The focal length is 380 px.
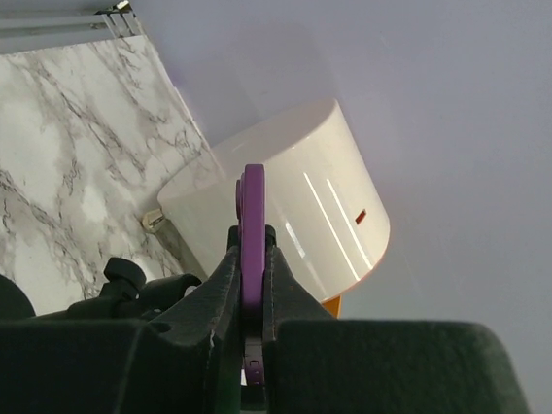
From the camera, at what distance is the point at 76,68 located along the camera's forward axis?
431mm

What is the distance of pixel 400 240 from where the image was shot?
0.64 m

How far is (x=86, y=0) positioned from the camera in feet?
1.59

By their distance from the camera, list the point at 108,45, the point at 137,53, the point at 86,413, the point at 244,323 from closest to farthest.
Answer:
the point at 86,413 < the point at 244,323 < the point at 108,45 < the point at 137,53

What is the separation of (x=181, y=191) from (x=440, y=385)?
0.40m

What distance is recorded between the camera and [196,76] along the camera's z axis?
60.1 centimetres

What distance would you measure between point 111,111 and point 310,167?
0.27 m

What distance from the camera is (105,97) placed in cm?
46.0

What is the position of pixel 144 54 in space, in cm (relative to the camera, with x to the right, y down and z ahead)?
(-19.2, -22.2, 55.2)

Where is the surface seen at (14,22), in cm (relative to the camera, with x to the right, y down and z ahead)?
(-27.5, -19.3, 39.4)

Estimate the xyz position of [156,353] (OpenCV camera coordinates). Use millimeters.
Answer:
(-13, 16, 41)

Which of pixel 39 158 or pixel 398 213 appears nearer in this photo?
pixel 39 158

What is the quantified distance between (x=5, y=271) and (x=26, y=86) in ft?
0.61

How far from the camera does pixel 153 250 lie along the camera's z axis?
1.506 ft

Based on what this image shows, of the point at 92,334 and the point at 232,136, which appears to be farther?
the point at 232,136

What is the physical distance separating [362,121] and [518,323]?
44.8cm

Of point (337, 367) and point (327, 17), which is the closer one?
point (337, 367)

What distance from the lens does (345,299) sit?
2.394ft

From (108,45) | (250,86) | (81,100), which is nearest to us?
(81,100)

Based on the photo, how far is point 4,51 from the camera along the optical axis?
366 millimetres

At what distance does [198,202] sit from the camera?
1.252ft

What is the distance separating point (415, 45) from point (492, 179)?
0.23 metres

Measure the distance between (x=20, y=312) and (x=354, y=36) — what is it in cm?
49.2
